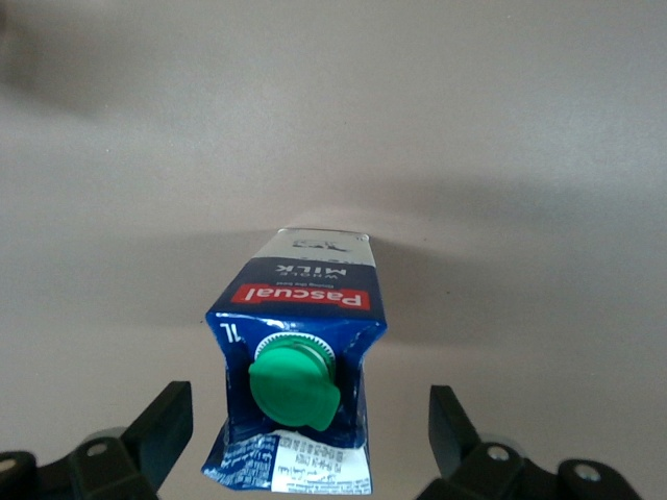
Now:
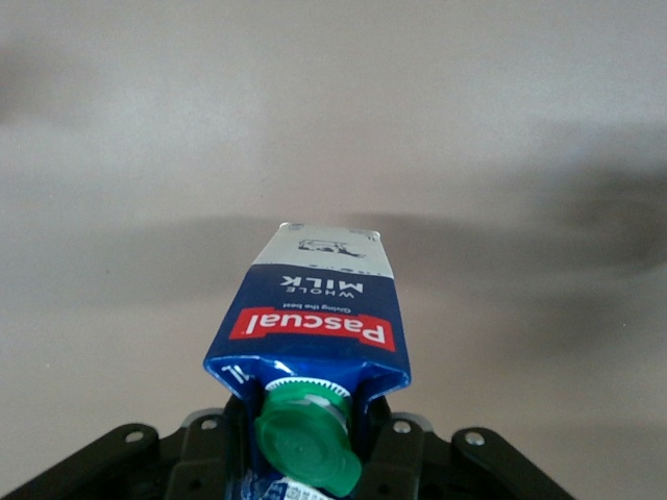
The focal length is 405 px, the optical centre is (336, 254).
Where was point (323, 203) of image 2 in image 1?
[503, 256]
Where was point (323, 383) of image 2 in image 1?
moved
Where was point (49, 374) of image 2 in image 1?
hidden
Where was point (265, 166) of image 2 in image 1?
[435, 201]
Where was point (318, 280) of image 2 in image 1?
moved
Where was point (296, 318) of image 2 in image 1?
moved
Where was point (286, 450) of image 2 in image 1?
moved
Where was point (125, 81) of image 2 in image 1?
[266, 75]
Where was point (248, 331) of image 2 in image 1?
moved
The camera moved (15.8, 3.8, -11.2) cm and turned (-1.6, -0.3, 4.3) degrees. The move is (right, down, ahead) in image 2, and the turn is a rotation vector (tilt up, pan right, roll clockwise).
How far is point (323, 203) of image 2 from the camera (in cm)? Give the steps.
Same point in image 1: (503, 256)
Lens distortion: small
With the camera's turn undone = (503, 256) rotated by (1.6, 0.3, -4.3) degrees = (505, 232)
Parallax in x = 505 - 323 = 182 px
Pixels from centre = 505 - 336 = 169 px
Depth = (focal length * move right - pixels from centre * move ahead) / parallax = (405 * 15.8 - 169 * (-11.2)) / 182 = (6399 - (-1892.8)) / 182 = 8291.8 / 182 = 45.6 cm
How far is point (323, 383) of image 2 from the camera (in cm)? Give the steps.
Same point in image 1: it moved, so can't triangulate
Depth ≈ 12.2 cm
